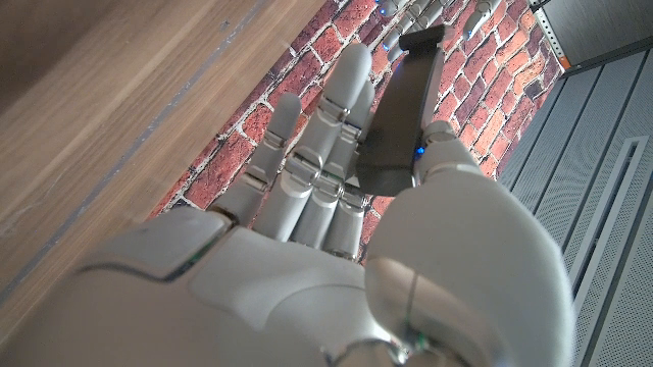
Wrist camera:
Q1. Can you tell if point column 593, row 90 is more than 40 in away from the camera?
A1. yes

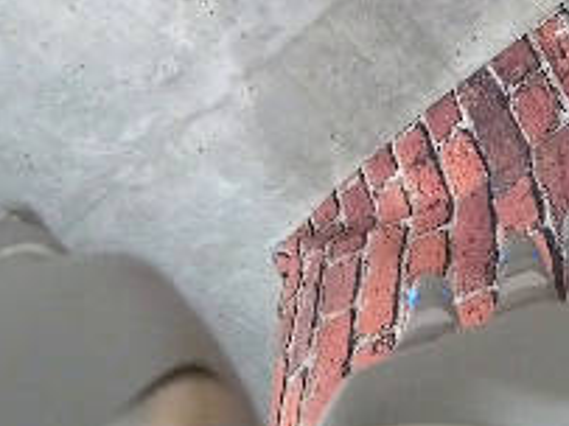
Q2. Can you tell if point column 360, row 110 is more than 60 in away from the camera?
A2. no

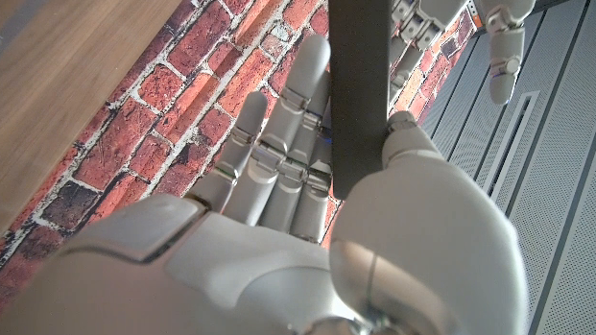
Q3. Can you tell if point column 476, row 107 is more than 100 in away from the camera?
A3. no

